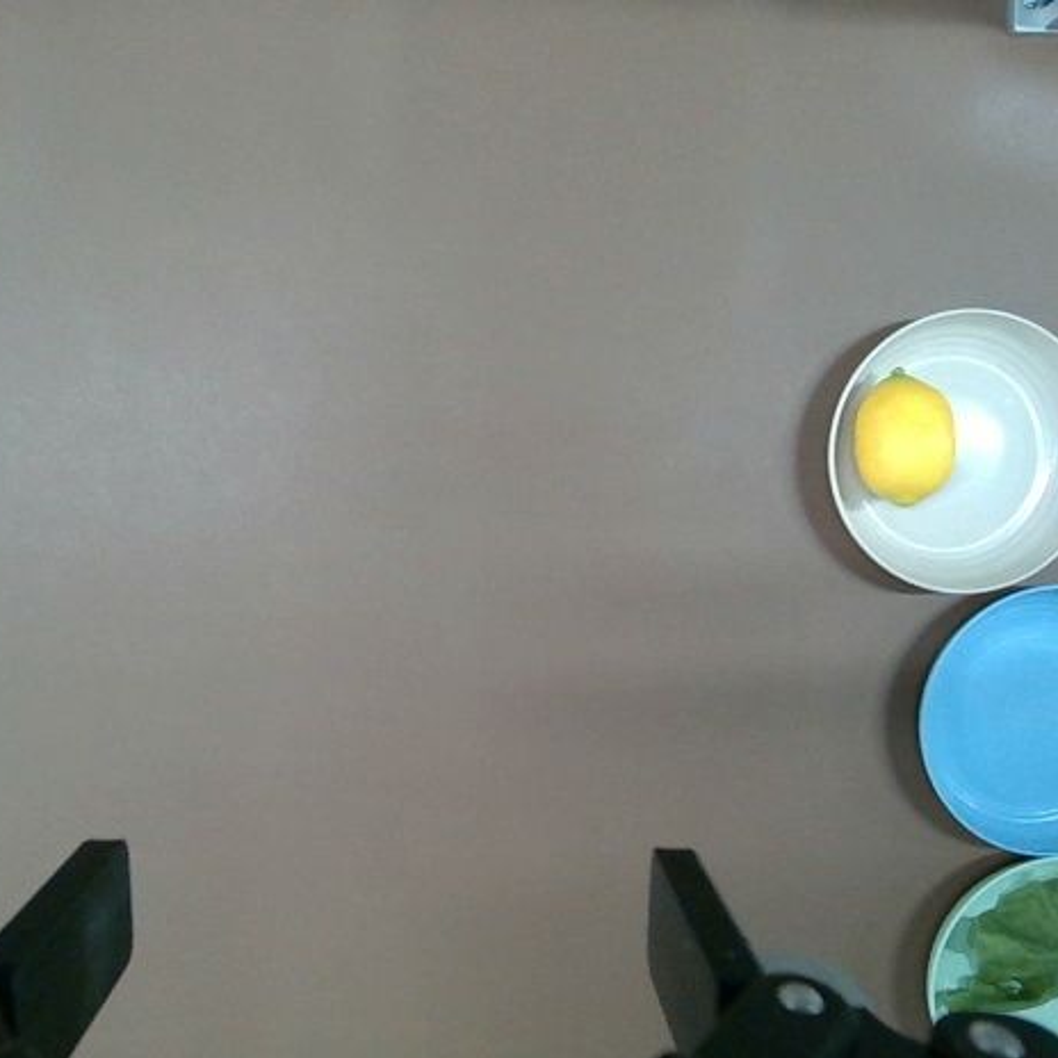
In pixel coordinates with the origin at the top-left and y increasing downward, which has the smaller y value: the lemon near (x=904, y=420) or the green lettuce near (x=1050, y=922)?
the lemon
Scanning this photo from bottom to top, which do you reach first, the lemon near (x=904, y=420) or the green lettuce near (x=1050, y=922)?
the green lettuce
